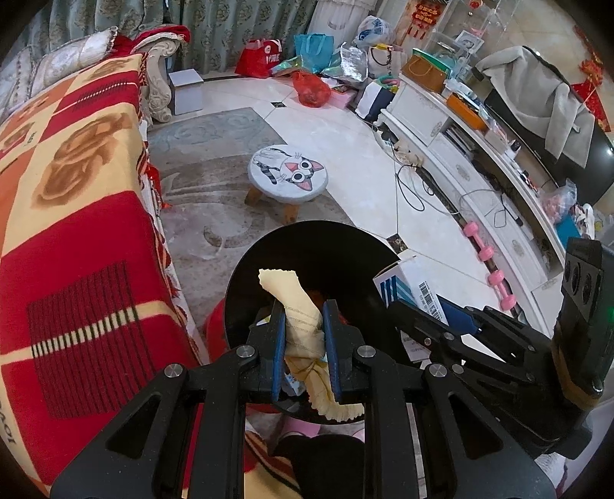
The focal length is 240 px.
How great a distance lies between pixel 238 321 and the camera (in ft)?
0.656

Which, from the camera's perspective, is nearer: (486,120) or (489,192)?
(486,120)

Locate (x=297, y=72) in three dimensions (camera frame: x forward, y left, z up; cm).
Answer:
(130.5, 4.7, 124.2)

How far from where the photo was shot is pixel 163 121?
96.6 cm

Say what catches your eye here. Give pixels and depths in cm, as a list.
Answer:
- crumpled yellow wrapper [295,303]: 11.0 cm
- white TV cabinet [498,184]: 98.9 cm
- black round bin [307,245]: 26.9 cm
- cat-face stool [288,172]: 73.4 cm

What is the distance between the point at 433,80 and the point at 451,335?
4.884ft

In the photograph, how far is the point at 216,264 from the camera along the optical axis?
694 mm

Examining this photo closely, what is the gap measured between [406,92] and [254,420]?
176.0cm

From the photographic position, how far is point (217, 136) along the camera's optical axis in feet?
3.285

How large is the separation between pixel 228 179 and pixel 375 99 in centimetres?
120.2

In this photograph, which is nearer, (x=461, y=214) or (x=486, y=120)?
(x=486, y=120)

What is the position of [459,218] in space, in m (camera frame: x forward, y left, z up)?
(1.178, -0.923, 0.195)

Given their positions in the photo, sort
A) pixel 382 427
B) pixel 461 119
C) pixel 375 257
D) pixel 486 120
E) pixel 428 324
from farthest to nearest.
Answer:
pixel 461 119 > pixel 486 120 > pixel 375 257 > pixel 428 324 > pixel 382 427

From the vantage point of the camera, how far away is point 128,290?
151mm

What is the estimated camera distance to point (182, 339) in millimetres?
161

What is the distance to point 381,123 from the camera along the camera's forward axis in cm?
141.0

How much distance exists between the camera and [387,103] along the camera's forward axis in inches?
52.68

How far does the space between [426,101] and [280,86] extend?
3.537ft
